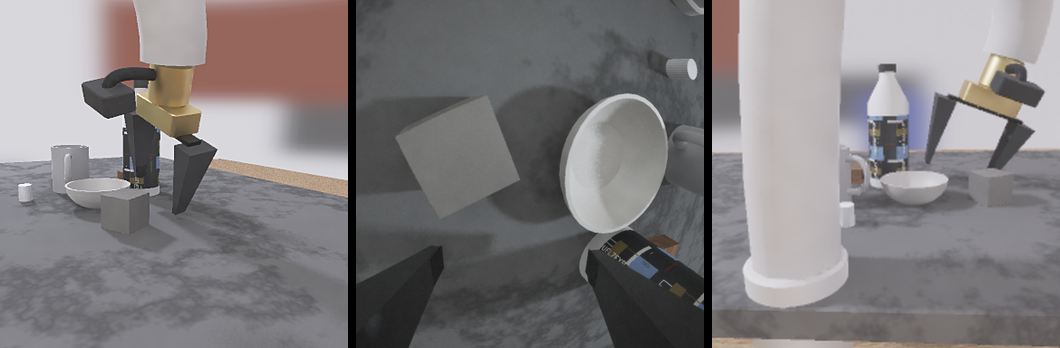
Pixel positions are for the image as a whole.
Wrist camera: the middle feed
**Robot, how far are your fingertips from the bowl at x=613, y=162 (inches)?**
4.4

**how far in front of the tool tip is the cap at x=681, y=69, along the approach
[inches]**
1.6

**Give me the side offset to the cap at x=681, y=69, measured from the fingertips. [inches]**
6.1 right

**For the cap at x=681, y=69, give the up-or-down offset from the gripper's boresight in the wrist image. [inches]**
6.0 up

